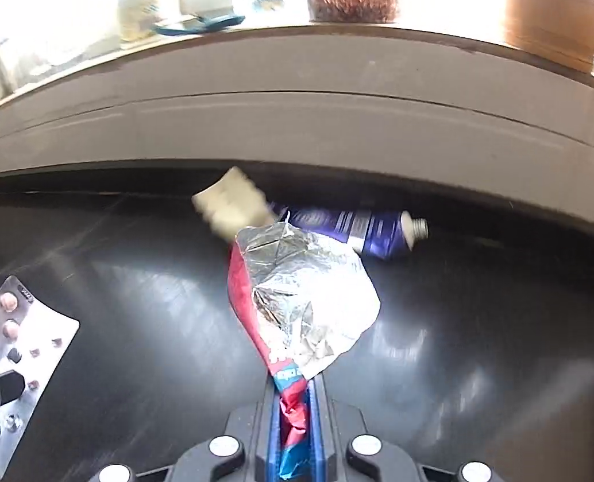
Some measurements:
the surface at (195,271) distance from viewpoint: 11 in
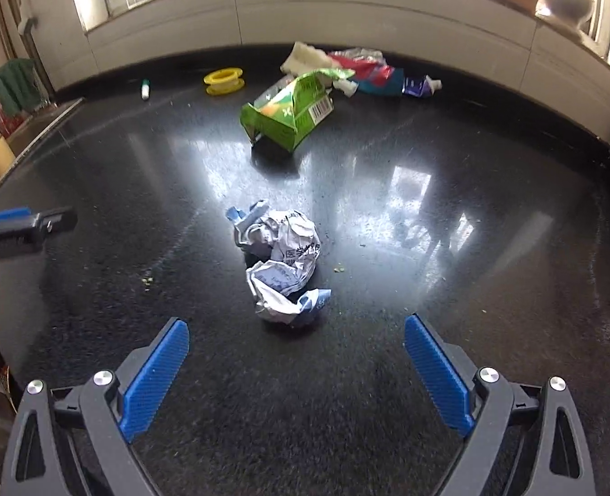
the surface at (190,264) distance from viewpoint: 7 in
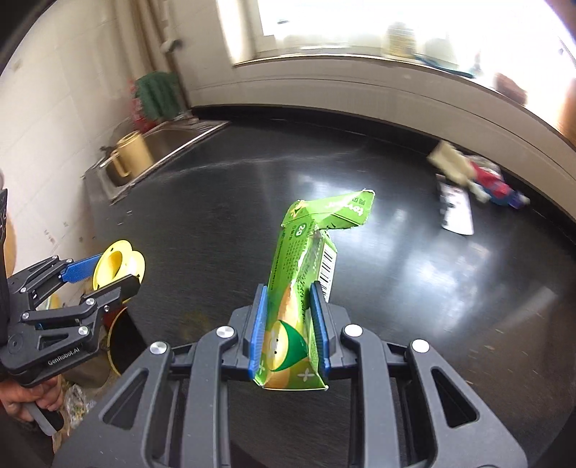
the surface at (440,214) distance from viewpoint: 10 in
